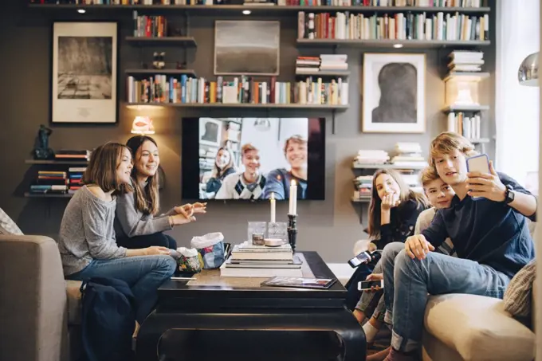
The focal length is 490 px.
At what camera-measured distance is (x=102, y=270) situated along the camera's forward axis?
2.21 meters

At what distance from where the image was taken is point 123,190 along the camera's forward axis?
103 inches

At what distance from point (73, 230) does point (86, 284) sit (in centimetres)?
30

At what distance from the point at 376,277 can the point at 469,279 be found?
0.55 m

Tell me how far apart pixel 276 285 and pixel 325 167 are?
268 cm

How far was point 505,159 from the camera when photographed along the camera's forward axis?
4.09m

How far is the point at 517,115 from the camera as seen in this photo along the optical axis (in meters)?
3.91

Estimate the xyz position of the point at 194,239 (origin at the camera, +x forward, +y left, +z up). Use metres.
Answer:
(2.23, 0.35, -0.27)

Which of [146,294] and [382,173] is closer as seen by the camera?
[146,294]

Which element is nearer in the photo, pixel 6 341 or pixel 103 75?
pixel 6 341

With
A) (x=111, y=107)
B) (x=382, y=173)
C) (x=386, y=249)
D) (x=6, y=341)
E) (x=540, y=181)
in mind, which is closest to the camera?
(x=540, y=181)

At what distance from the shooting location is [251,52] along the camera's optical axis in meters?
4.38

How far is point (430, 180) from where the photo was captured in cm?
240

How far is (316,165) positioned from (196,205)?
5.95ft

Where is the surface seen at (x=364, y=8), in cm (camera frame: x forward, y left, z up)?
(411, -79, 144)

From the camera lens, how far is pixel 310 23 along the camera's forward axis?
4160 mm

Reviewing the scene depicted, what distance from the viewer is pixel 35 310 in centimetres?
183

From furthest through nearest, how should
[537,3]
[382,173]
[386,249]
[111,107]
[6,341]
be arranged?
[111,107] > [537,3] > [382,173] > [386,249] > [6,341]

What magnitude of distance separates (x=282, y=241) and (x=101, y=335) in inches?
35.7

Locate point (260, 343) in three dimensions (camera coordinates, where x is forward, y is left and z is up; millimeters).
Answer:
(2199, 48, -730)

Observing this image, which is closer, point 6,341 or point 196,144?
point 6,341

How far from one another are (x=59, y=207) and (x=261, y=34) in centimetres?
240

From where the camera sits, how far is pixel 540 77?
1.23 m
